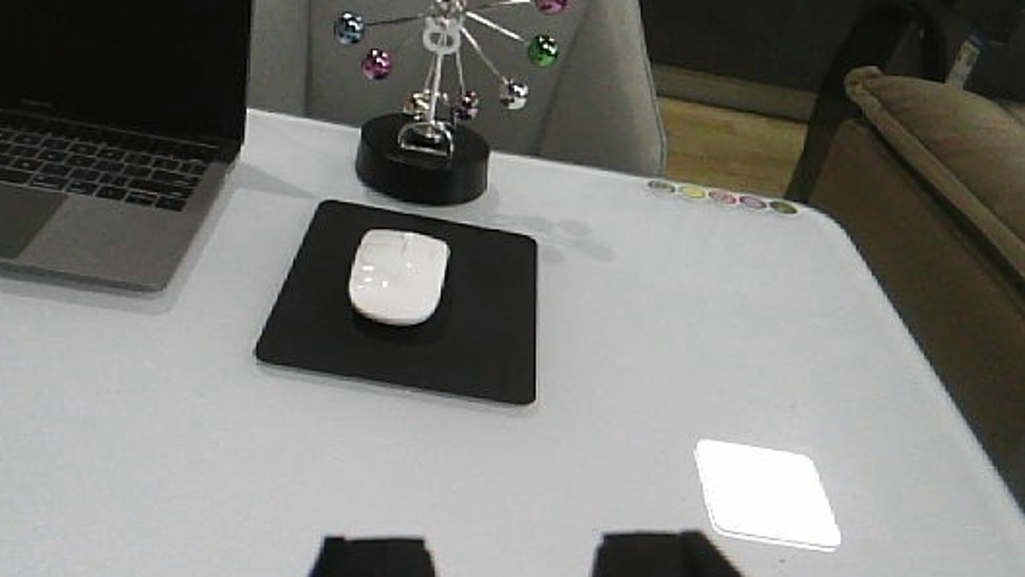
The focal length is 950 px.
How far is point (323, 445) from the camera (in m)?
0.495
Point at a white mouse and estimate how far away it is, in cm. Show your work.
Position in the image: (396, 267)
Edges: (352, 267), (441, 287)
Size in the image = √((441 - 352)² + (287 - 267)²) = 91 px
Real size ≈ 5.7 cm
Depth = focal length × real size / size in the image = 950 × 5.7 / 91 = 59.5 cm
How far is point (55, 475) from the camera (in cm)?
44.6
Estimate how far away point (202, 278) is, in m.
0.598
